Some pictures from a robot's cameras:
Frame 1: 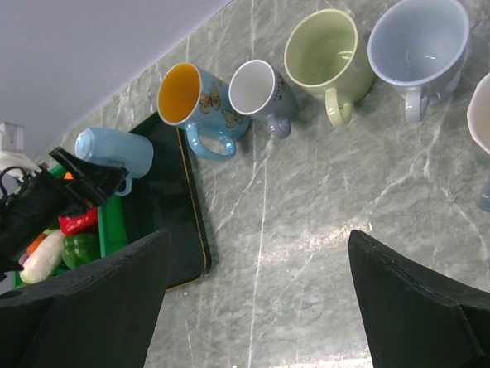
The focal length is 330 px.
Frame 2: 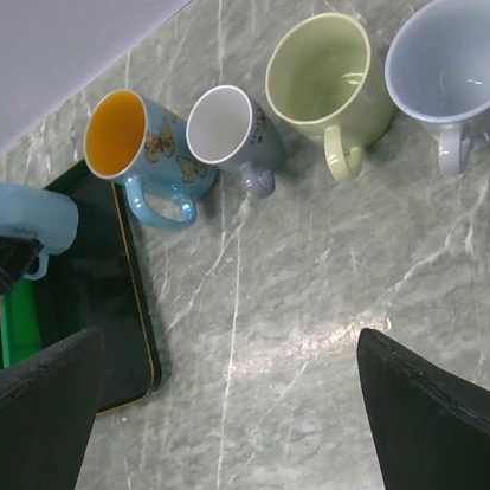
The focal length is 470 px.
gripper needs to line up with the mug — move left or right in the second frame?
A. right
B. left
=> A.
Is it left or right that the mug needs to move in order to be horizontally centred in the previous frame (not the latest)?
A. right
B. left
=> B.
